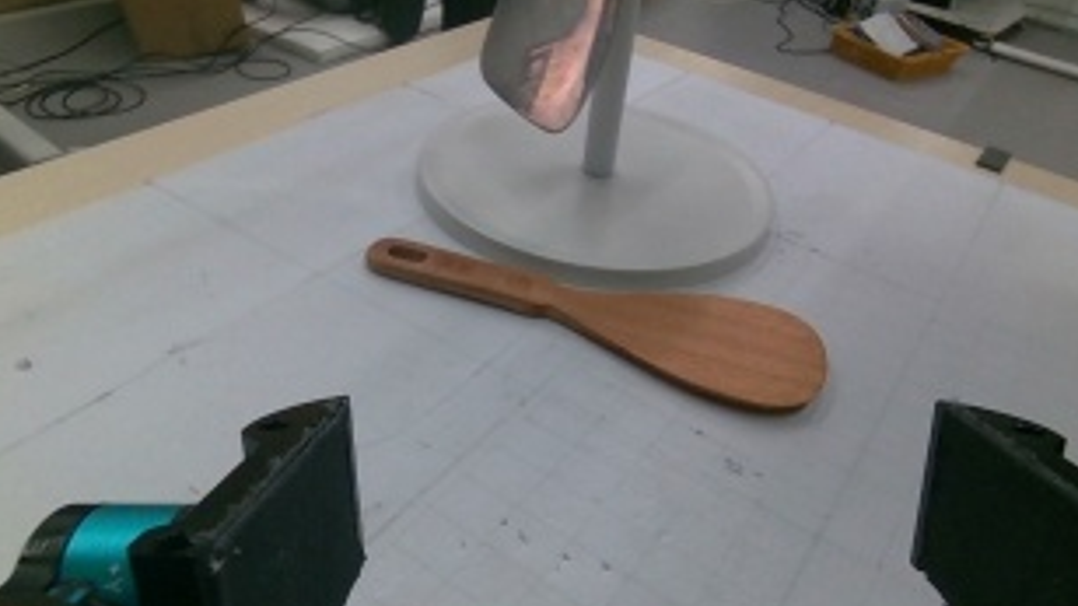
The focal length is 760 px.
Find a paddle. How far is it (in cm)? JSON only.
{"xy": [628, 320], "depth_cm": 34.9}
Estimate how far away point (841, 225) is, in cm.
45.6
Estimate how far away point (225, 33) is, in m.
1.956
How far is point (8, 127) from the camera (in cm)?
148.1
